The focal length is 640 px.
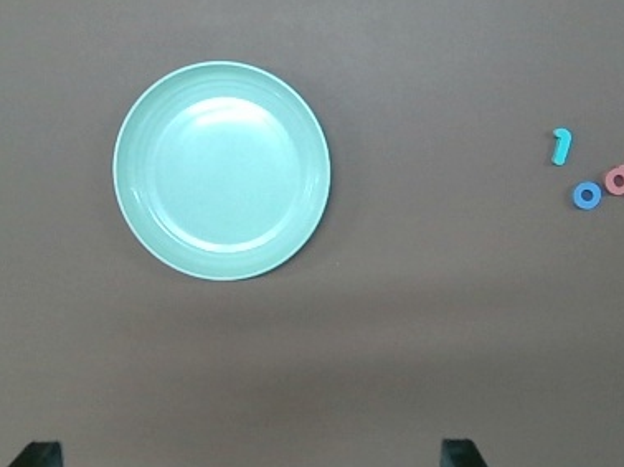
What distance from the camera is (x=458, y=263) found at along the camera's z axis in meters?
0.604

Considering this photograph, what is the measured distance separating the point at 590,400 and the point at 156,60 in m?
0.521

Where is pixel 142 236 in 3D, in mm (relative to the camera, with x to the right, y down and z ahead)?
(-157, 3, 587)

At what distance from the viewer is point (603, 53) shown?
0.574 m

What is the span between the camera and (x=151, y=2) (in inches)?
22.77

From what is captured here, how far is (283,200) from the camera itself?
59.3cm

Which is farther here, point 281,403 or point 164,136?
point 281,403

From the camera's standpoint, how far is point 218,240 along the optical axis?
0.600 m

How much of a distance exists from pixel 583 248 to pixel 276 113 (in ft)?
1.018

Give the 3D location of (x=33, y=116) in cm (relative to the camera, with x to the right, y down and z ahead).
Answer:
(-26.5, -11.2, 59.6)

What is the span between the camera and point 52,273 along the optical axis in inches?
24.28

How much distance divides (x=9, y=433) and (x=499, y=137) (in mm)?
561

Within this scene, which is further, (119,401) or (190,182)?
(119,401)

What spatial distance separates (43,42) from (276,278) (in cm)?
31.2

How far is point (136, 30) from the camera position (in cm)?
58.2

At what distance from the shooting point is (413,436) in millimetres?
629

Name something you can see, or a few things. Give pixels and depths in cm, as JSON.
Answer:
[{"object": "green plate", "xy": [222, 170], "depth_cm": 59.2}]
